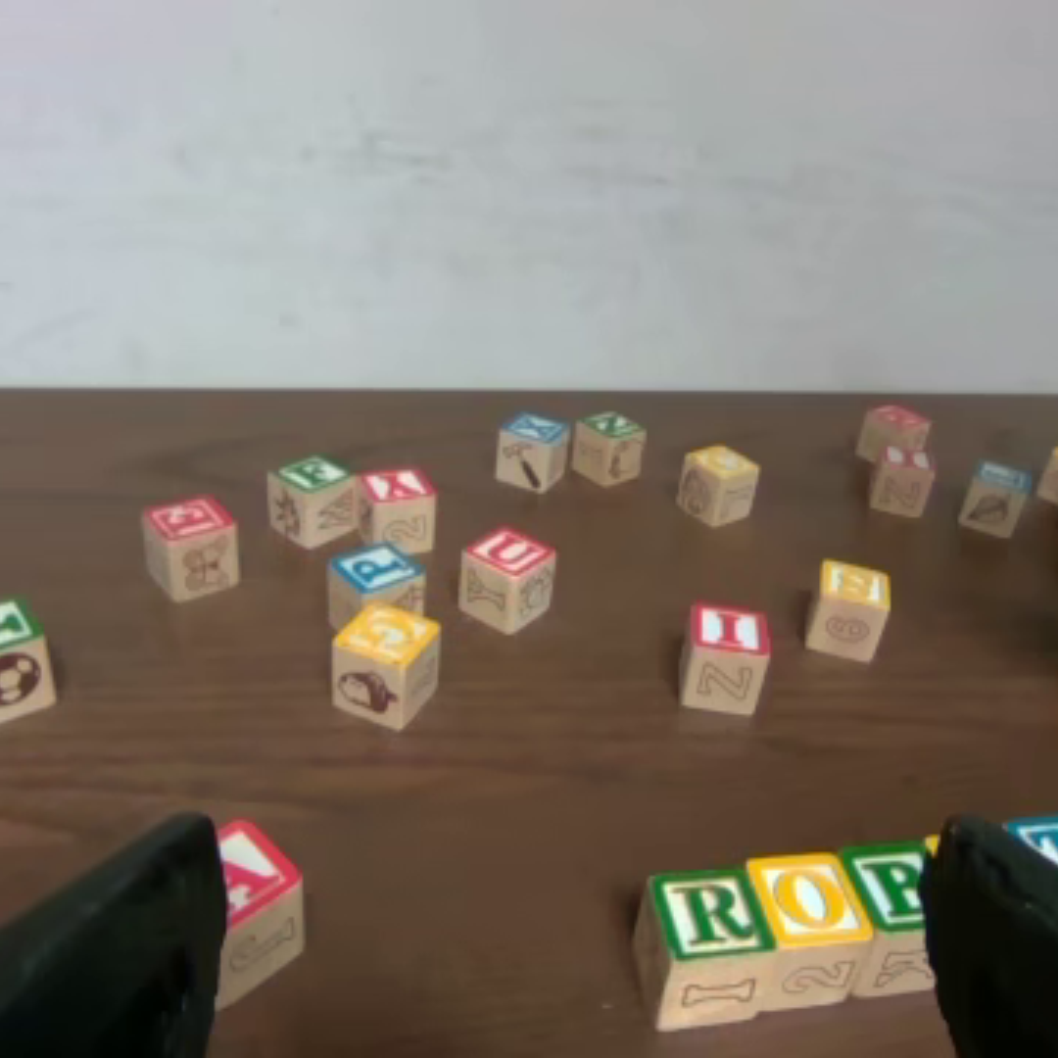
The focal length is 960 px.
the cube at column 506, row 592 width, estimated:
4cm
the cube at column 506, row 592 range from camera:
40cm
